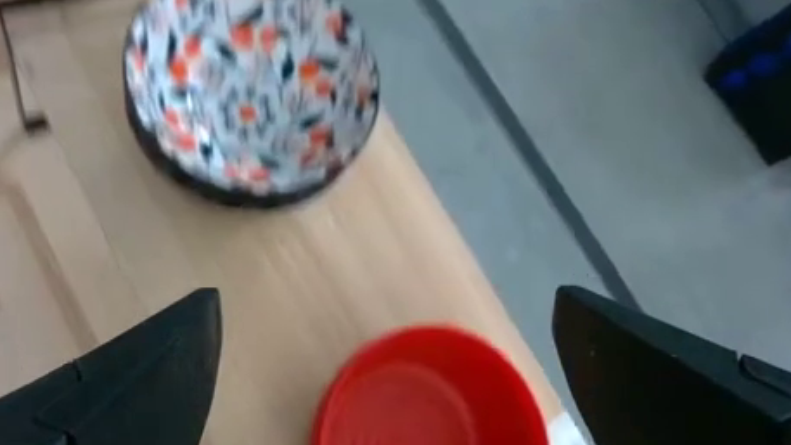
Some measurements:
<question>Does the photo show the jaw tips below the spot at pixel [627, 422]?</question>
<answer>no</answer>
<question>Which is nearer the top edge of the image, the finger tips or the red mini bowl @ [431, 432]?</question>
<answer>the finger tips</answer>
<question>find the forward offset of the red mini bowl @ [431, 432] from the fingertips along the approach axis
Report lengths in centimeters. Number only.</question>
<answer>15.2</answer>
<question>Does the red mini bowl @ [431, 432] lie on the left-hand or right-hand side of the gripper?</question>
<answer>right</answer>
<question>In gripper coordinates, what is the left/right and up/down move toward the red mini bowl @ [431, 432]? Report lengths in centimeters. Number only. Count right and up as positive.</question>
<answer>(3.3, -15.8)</answer>
